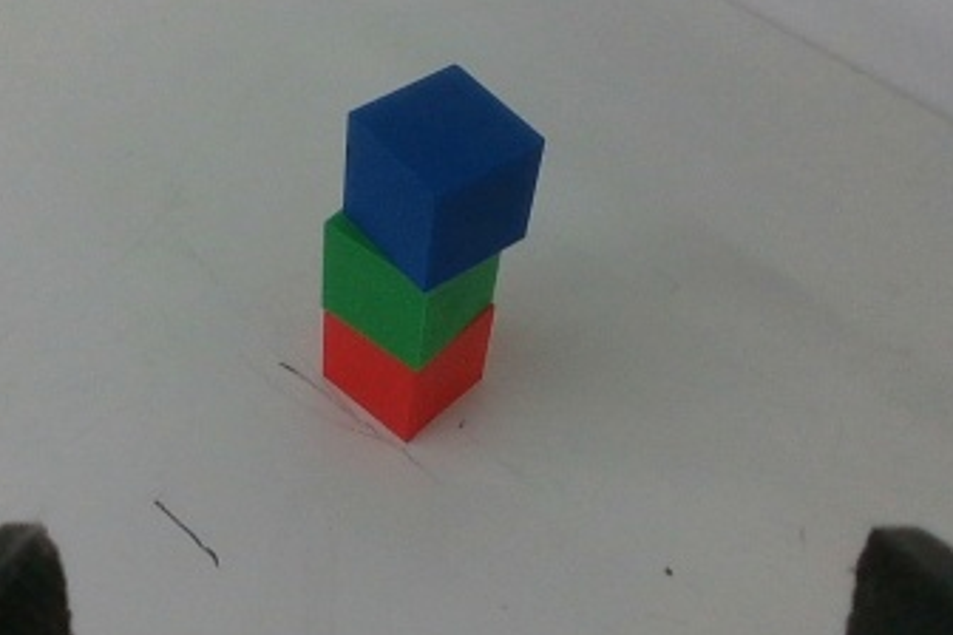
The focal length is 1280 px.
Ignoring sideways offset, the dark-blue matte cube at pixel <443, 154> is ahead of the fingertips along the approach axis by 32.4 cm.
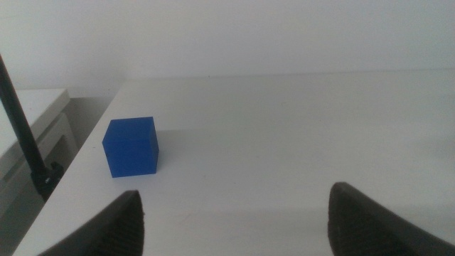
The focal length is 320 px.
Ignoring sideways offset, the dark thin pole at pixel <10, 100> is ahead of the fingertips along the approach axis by 31.4 cm.
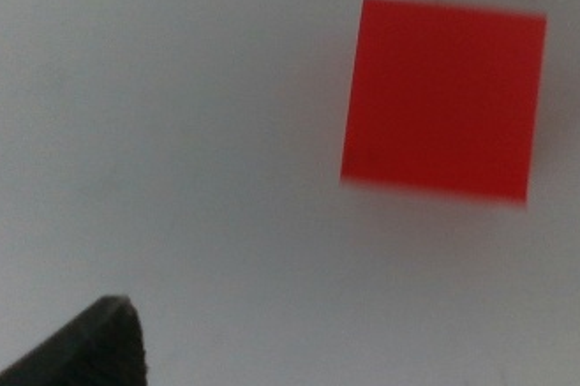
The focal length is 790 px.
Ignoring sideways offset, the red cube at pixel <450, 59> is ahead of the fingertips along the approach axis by 10.2 cm.
